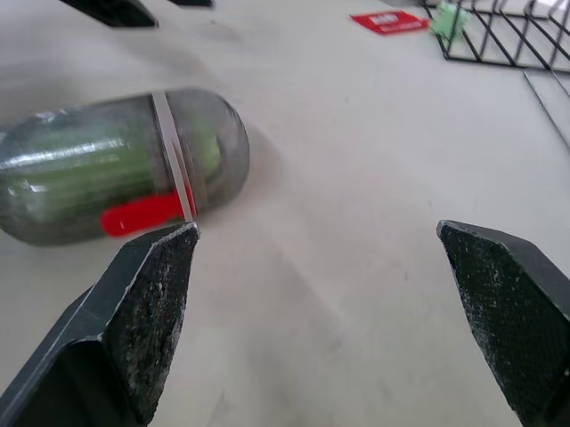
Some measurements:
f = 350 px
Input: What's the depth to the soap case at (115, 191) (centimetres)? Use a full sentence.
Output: The distance between the lens and the soap case at (115, 191) is 15.3 cm.
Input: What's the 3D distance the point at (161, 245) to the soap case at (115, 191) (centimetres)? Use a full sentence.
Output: The real-world distance between the point at (161, 245) and the soap case at (115, 191) is approximately 9.3 cm.
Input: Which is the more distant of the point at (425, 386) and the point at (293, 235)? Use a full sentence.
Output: Of the point at (425, 386) and the point at (293, 235), the one farther from the camera is the point at (293, 235).
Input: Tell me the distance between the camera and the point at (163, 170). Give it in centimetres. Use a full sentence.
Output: The point at (163, 170) is at a depth of 15.7 cm.
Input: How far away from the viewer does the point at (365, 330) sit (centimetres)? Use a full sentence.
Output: The distance between the lens and the point at (365, 330) is 14.5 cm.
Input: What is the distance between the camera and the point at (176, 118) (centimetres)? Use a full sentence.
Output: In this image, the depth of the point at (176, 118) is roughly 16.6 cm.
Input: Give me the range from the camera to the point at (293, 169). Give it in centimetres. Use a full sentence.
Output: The distance from the camera to the point at (293, 169) is 22.2 cm.
